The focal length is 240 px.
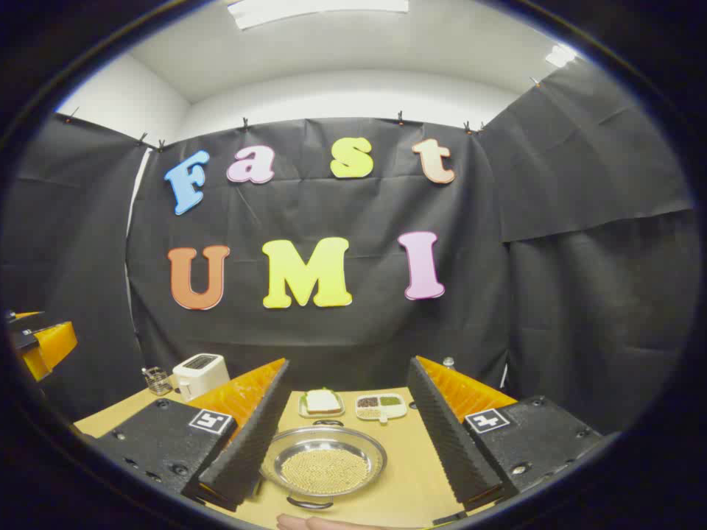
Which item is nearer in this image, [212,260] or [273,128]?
[212,260]

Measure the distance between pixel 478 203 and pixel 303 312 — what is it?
92.4cm

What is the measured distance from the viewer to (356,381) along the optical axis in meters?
0.84

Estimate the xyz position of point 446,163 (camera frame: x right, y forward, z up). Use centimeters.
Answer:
(44.5, 96.6, 55.2)

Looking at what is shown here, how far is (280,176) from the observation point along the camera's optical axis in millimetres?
940

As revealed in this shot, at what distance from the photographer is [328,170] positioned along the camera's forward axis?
950 millimetres

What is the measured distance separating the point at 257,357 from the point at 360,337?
0.43 metres

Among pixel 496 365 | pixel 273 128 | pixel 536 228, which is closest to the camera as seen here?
pixel 536 228

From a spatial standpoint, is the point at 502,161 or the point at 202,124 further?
the point at 202,124

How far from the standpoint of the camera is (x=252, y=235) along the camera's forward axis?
897 mm

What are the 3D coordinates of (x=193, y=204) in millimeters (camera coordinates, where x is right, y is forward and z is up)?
(-731, 869, 323)

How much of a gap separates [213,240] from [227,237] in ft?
0.22

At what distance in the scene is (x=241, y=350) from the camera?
82.4 centimetres

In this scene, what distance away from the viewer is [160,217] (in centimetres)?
81.6

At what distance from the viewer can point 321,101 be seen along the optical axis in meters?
1.12

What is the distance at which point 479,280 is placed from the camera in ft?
2.92

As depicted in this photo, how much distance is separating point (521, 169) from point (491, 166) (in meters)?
0.21
